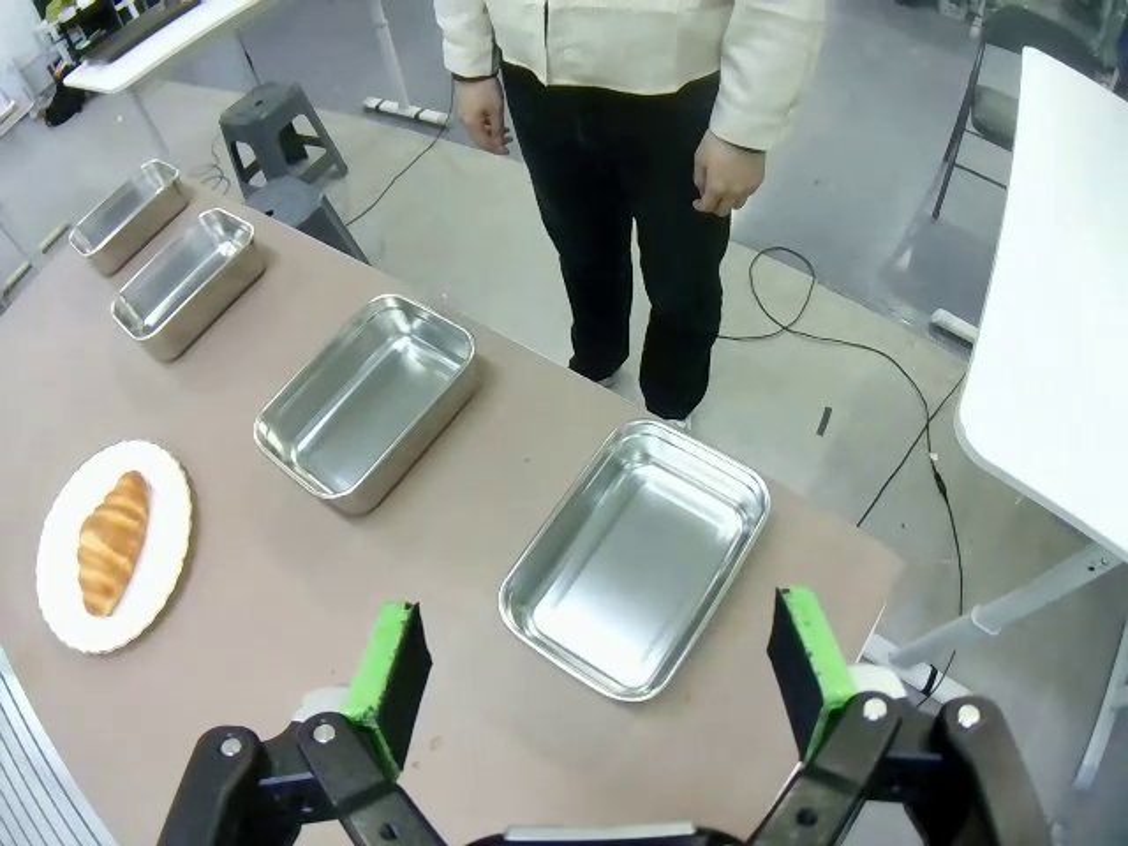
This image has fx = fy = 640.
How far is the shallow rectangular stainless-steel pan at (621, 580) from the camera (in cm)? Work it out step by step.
True size ≈ 18.8 cm
Edge pixels: (563, 666), (708, 448)
Size in pixels = sqrt((708 - 563)^2 + (666 - 448)^2) = 262 px
Depth = focal length * true size / size in pixels = 640 * 18.8 / 262 = 45.9 cm
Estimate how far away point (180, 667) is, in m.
0.451
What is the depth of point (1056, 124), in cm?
76.6
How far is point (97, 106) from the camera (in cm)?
307.3
